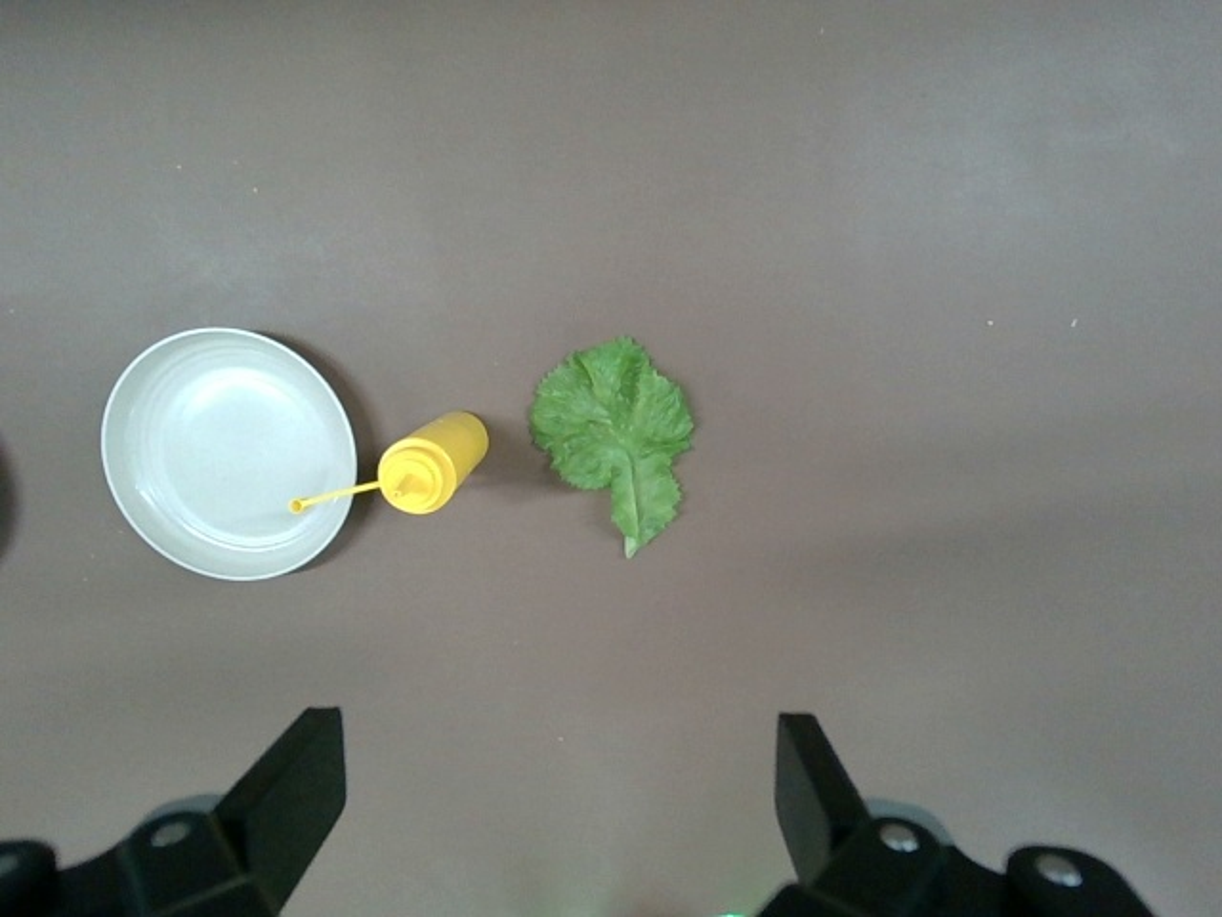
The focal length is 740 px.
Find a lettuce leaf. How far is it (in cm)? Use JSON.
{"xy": [613, 425], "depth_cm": 56.9}
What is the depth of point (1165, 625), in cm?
61.0
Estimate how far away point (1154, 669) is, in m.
0.62
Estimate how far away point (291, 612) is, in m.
0.62
